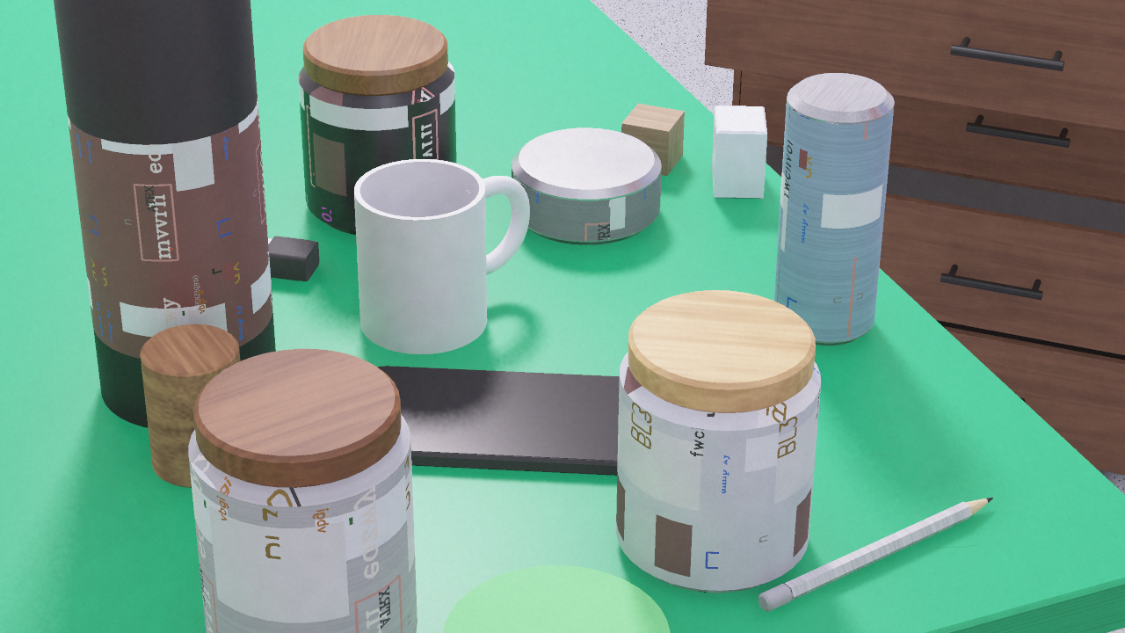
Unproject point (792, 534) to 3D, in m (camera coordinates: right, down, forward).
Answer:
(0.100, 0.095, 0.962)

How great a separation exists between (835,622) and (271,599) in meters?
0.25

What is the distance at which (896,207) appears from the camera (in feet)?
8.55

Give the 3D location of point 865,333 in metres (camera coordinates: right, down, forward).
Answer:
(0.157, 0.009, 1.146)

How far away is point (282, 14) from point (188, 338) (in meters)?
0.53

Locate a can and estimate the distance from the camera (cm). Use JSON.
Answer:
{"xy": [833, 203], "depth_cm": 109.7}

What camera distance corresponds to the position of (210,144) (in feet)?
3.29

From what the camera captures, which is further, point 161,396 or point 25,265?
point 25,265

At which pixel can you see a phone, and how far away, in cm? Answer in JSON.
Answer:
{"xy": [510, 419], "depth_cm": 106.9}

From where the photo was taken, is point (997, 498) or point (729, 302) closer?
point (729, 302)

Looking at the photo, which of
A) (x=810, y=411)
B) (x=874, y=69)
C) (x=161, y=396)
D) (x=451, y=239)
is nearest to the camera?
(x=810, y=411)

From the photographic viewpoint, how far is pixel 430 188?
3.796 feet

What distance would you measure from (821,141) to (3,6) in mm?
685

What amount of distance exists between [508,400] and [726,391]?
197mm

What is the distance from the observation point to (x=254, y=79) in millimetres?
1023

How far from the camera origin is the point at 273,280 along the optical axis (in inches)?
47.23

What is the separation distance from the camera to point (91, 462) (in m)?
1.05

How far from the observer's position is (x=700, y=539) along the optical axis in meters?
0.95

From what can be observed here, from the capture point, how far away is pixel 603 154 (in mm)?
1254
